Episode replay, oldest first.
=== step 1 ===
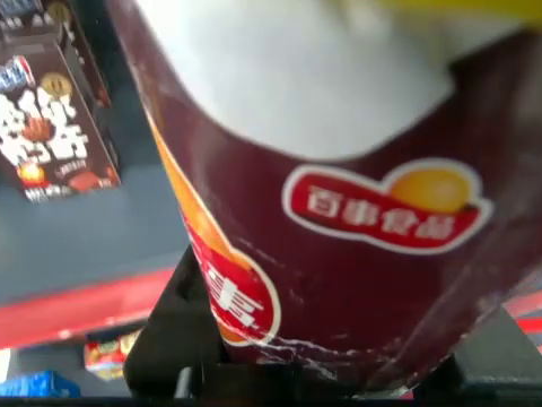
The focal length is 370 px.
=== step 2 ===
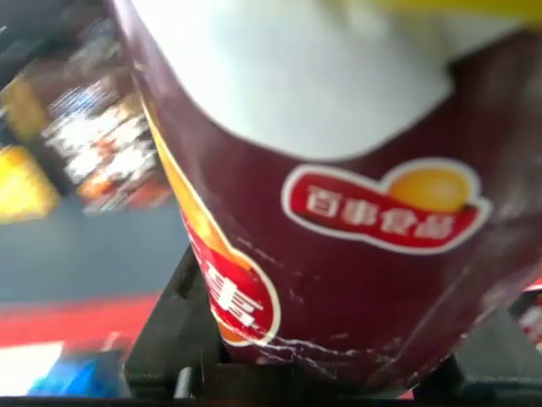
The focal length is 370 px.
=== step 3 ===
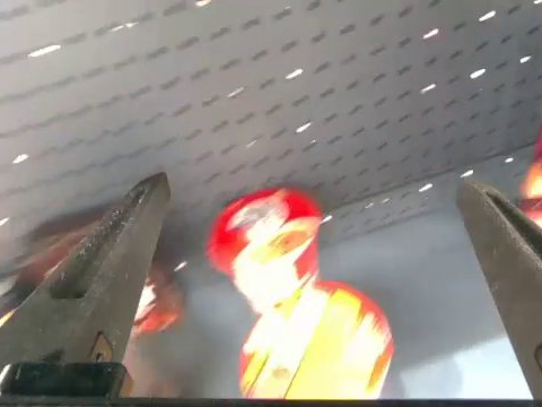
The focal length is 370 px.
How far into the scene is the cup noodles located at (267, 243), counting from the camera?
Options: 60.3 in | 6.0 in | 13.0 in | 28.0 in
13.0 in
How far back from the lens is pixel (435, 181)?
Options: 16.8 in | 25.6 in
16.8 in
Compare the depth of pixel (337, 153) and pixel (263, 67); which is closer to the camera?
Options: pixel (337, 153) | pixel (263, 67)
pixel (263, 67)
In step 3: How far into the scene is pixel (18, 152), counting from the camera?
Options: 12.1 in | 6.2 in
12.1 in
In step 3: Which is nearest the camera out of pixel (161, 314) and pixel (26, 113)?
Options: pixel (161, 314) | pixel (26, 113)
pixel (26, 113)
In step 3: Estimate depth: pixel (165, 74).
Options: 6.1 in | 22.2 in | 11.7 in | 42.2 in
11.7 in
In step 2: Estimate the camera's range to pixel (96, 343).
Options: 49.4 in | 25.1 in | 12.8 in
12.8 in
